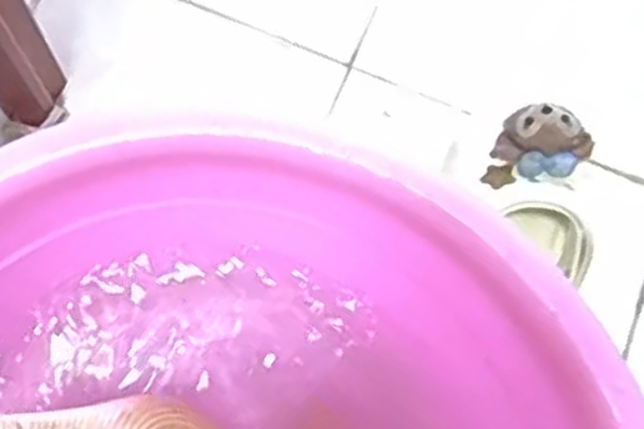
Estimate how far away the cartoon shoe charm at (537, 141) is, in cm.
68.5
